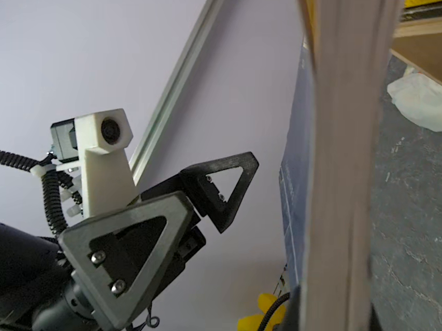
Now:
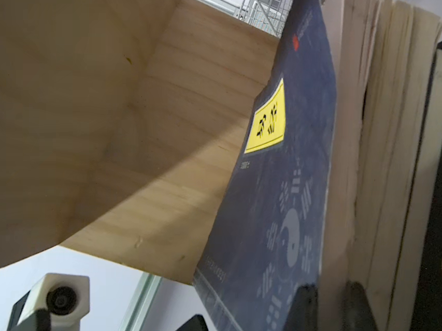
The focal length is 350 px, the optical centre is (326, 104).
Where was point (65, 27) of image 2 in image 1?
out of view
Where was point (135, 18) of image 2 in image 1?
out of view
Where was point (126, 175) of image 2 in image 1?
out of view
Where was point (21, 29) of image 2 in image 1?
out of view
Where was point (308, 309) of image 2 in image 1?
on the gripper
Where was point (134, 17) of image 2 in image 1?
out of view
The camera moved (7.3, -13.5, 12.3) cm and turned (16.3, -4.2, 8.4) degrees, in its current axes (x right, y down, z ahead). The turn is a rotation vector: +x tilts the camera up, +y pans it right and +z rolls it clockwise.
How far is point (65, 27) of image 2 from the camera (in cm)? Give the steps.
In image 1: out of view, so can't triangulate
Depth by eye ~ 15.6 cm
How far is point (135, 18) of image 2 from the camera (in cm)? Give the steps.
In image 1: out of view, so can't triangulate
Depth by eye ~ 22.3 cm
